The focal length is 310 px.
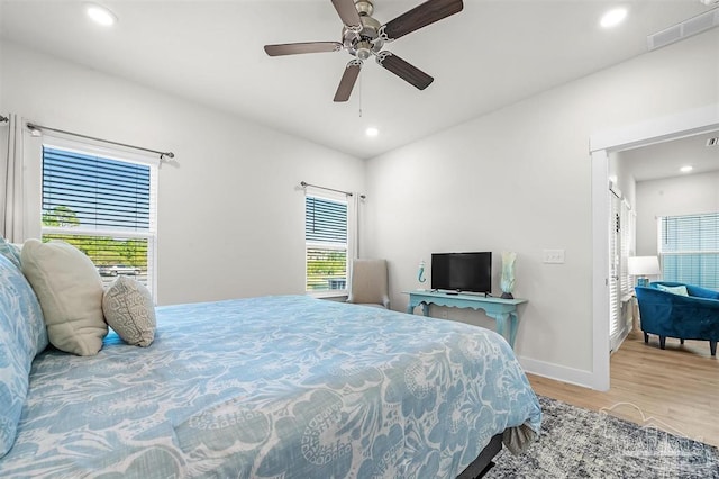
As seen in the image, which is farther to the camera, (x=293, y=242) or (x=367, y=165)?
(x=367, y=165)

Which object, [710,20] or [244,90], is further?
[244,90]

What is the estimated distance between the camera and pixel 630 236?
5.19m

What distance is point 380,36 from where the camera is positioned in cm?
196

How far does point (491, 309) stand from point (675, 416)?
4.64ft

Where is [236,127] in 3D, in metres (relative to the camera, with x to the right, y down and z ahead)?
(-1.41, -1.29, 3.52)

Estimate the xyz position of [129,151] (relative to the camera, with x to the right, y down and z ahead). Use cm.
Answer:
(-212, -81, 282)

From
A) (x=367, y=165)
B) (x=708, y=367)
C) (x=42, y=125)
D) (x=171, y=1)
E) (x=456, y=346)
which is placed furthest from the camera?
(x=367, y=165)

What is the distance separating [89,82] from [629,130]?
182 inches

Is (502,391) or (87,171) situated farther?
(87,171)

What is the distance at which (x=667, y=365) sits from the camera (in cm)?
326

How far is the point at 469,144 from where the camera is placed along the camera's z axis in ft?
12.1

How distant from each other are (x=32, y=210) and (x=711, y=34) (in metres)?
5.28

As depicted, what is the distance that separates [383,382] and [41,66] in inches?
139

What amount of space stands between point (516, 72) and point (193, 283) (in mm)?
3679

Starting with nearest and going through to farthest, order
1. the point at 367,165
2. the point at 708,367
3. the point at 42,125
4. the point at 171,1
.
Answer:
the point at 171,1
the point at 42,125
the point at 708,367
the point at 367,165

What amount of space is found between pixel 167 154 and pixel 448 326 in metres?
3.00

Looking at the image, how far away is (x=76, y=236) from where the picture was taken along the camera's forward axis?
261cm

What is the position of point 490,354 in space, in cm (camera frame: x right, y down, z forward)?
(59, 52, 139)

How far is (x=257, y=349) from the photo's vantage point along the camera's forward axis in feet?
3.96

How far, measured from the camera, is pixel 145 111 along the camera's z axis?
2926 mm

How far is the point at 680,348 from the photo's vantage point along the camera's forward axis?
3895 millimetres

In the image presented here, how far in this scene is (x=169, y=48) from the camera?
2422mm
